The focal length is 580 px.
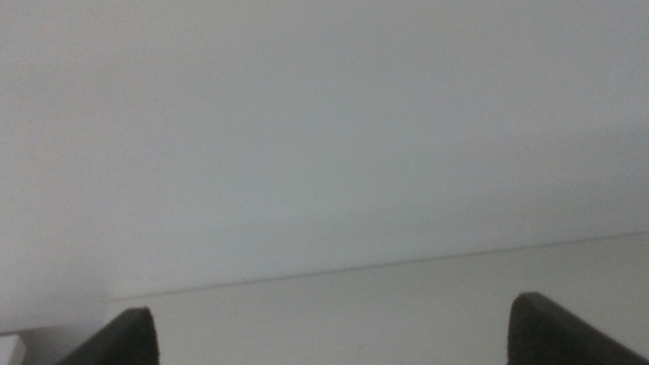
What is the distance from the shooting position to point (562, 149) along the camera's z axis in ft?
2.075

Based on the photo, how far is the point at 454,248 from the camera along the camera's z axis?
70.9 centimetres

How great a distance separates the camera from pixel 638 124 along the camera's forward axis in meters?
0.622

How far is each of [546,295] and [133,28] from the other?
0.520m

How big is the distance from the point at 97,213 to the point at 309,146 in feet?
0.799

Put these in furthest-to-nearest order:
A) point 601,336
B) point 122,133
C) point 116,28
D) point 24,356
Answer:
1. point 24,356
2. point 122,133
3. point 116,28
4. point 601,336

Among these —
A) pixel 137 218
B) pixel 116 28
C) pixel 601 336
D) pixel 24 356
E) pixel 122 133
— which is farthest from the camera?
pixel 24 356

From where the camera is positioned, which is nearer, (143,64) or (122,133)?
(143,64)

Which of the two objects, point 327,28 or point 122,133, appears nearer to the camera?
point 327,28

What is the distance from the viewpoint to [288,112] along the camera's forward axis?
1.897ft

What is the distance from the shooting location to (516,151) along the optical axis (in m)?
0.629

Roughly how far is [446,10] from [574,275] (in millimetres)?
357

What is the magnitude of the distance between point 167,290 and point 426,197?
0.333 meters

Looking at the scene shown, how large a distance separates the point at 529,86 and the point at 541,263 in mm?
235

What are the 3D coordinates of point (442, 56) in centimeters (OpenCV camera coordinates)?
(11.3, -12.0, 55.7)

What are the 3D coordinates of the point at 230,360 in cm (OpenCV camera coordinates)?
(-10.3, 19.7, 63.3)

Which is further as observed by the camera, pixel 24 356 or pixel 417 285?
pixel 24 356

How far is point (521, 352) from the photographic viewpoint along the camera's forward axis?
0.360ft

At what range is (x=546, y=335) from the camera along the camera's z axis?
0.099 m

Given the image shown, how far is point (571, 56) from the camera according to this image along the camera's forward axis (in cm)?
56.9

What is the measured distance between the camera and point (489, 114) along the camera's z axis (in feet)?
1.965

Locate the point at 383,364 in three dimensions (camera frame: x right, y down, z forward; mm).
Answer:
(63, 193, 608)

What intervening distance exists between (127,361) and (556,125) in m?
0.591
